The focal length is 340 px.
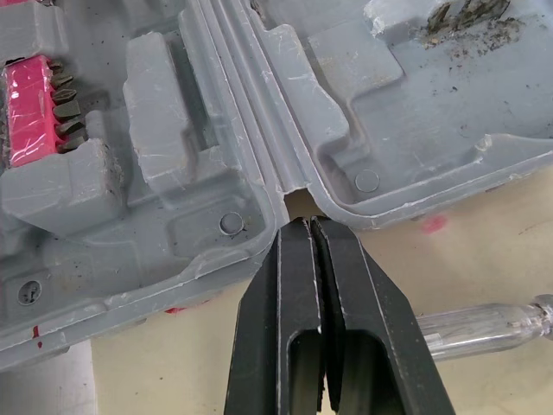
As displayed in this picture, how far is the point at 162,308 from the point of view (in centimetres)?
9.5

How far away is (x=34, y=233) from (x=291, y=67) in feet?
0.340

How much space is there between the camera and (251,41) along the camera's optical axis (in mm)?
116

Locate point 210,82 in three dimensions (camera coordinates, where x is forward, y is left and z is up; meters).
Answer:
(0.117, 0.023, 0.043)

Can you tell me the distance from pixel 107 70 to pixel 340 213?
0.379 ft

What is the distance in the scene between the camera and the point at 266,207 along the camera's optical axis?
0.098 metres

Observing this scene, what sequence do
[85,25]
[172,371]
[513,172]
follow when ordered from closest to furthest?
[513,172]
[172,371]
[85,25]

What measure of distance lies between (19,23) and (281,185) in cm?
12.7

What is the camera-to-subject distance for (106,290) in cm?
11.0

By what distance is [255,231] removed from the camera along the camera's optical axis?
0.360 feet

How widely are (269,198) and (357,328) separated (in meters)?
0.050

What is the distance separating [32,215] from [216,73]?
7.3 cm

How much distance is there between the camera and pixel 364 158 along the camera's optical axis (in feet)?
0.382

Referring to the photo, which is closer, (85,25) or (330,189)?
(330,189)

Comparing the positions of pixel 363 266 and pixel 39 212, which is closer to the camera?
pixel 363 266

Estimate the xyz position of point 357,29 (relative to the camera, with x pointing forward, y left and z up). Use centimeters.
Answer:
(13.2, -3.2, 6.9)

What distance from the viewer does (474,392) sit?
0.105 meters

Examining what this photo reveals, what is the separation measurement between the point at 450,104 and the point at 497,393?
0.096 m

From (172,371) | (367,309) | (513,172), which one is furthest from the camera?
(172,371)

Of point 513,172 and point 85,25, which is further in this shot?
point 85,25

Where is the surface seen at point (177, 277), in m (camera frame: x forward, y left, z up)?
(0.096, 0.028, -0.020)

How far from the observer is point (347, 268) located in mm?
69

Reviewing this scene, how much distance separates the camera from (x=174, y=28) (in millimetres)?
145
